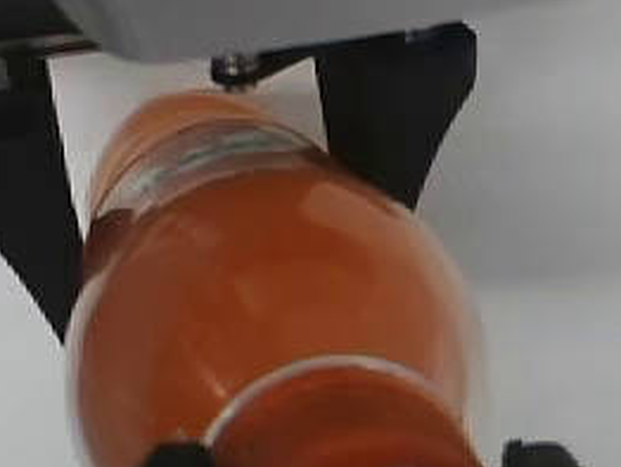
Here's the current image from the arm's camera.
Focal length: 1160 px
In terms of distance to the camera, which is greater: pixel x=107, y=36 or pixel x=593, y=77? pixel x=593, y=77
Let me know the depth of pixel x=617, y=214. roughly 35.2 cm
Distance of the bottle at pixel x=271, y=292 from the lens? roughly 14.0 cm
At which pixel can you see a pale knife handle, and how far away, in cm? not in this picture
